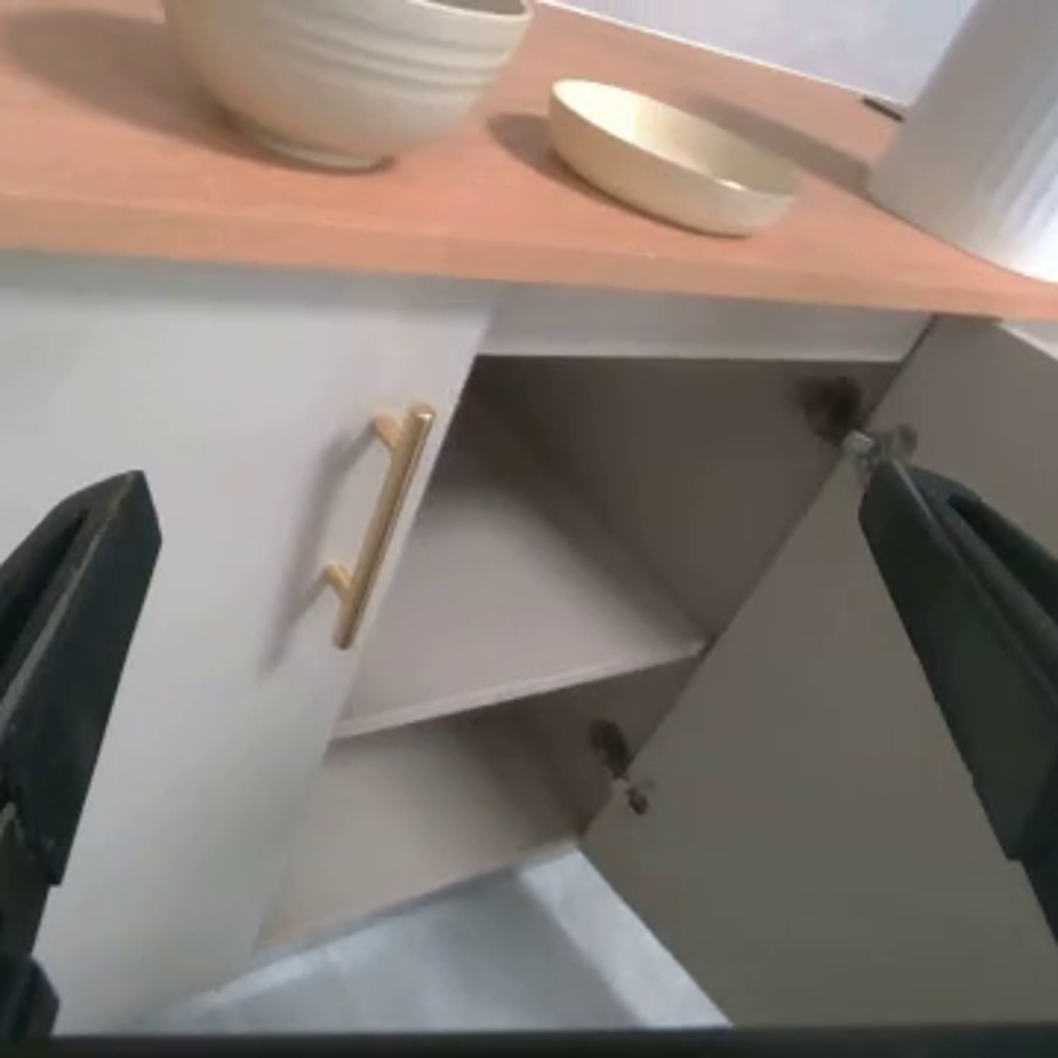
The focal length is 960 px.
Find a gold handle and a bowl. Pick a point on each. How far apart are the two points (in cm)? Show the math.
Gold handle: pixel (404, 430), depth ≈ 40.9 cm
Bowl: pixel (697, 177), depth ≈ 42.6 cm
Difference in the image plane ≈ 17.3 cm
Depth difference = 42.6 - 40.9 = 1.7 cm
Straight-line distance = sqrt(difference in the image plane^2 + depth difference^2) = sqrt(17.3^2 + 1.7^2) = 17.4 cm
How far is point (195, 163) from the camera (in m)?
0.32
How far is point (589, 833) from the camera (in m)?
0.99
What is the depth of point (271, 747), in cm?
56.2
